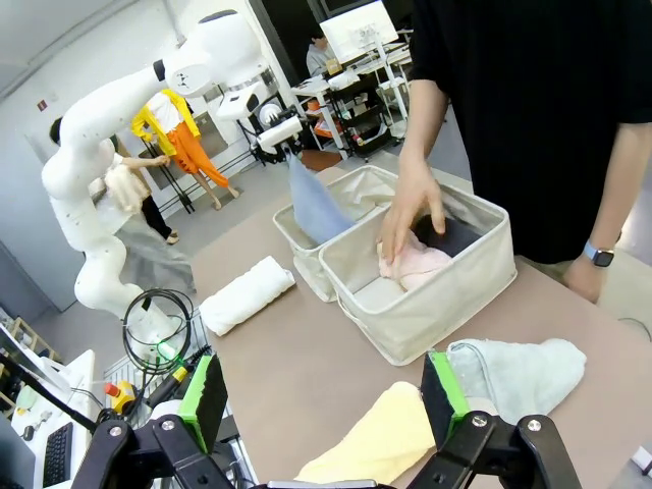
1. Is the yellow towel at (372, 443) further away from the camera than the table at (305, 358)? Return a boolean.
false
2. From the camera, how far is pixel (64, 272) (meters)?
3.609 meters
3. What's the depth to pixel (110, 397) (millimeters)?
904 millimeters
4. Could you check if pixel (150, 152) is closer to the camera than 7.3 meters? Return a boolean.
true
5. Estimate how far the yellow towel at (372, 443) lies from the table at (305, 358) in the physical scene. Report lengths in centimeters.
26.1 centimeters
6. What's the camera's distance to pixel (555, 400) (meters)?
0.387 meters
